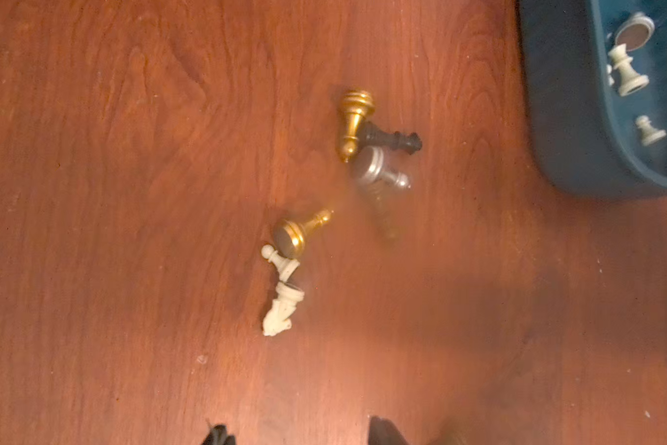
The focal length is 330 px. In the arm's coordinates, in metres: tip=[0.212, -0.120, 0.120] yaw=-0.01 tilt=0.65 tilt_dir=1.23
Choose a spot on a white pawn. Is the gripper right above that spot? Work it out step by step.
White pawn: at (279, 259)
Where the gripper would land: (262, 354)
Offset right in the picture ≈ 0.008 m
Offset up in the picture ≈ 0.055 m
Picture right, in the arm's axes = (cos(yaw), sin(yaw)) = (cos(-0.01), sin(-0.01)) = (1.000, -0.010)
Picture up, in the arm's axes = (-sin(yaw), cos(yaw)) = (0.010, 1.000)
Move = offset right × picture right + offset up × picture up = 0.008 × (1.000, -0.010) + 0.055 × (0.010, 1.000) = (0.009, 0.055) m
Target = tip + move = (0.212, -0.120) + (0.009, 0.055) = (0.221, -0.065) m
Length of the move = √(0.009² + 0.055²) = 0.056 m
Lined up (within 0.02 m)? 0.056 ≥ 0.02, so no
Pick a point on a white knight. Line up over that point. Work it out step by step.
White knight: at (281, 310)
Where the gripper would land: (262, 354)
Offset right in the picture ≈ 0.010 m
Offset up in the picture ≈ 0.025 m
Picture right, in the arm's axes = (cos(yaw), sin(yaw)) = (cos(-0.01), sin(-0.01)) = (1.000, -0.010)
Picture up, in the arm's axes = (-sin(yaw), cos(yaw)) = (0.010, 1.000)
Move = offset right × picture right + offset up × picture up = 0.010 × (1.000, -0.010) + 0.025 × (0.010, 1.000) = (0.010, 0.025) m
Target = tip + move = (0.212, -0.120) + (0.010, 0.025) = (0.222, -0.095) m
Length of the move = √(0.010² + 0.025²) = 0.027 m
Lined up to begin with (within 0.02 m)? 0.027 ≥ 0.02, so no
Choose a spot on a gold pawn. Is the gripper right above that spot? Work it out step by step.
Gold pawn: at (353, 121)
Where the gripper would land: (262, 354)
Offset right in the picture ≈ 0.059 m
Offset up in the picture ≈ 0.145 m
Picture right, in the arm's axes = (cos(yaw), sin(yaw)) = (cos(-0.01), sin(-0.01)) = (1.000, -0.010)
Picture up, in the arm's axes = (-sin(yaw), cos(yaw)) = (0.010, 1.000)
Move = offset right × picture right + offset up × picture up = 0.059 × (1.000, -0.010) + 0.145 × (0.010, 1.000) = (0.060, 0.144) m
Target = tip + move = (0.212, -0.120) + (0.060, 0.144) = (0.272, 0.024) m
Length of the move = √(0.060² + 0.144²) = 0.156 m
Lined up (within 0.02 m)? 0.156 ≥ 0.02, so no
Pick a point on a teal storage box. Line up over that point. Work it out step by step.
Teal storage box: at (555, 96)
Where the gripper would land: (262, 354)
Offset right in the picture ≈ 0.209 m
Offset up in the picture ≈ 0.170 m
Picture right, in the arm's axes = (cos(yaw), sin(yaw)) = (cos(-0.01), sin(-0.01)) = (1.000, -0.010)
Picture up, in the arm's axes = (-sin(yaw), cos(yaw)) = (0.010, 1.000)
Move = offset right × picture right + offset up × picture up = 0.209 × (1.000, -0.010) + 0.170 × (0.010, 1.000) = (0.211, 0.168) m
Target = tip + move = (0.212, -0.120) + (0.211, 0.168) = (0.423, 0.048) m
Length of the move = √(0.211² + 0.168²) = 0.270 m
Lined up to begin with (within 0.02 m)? 0.270 ≥ 0.02, so no
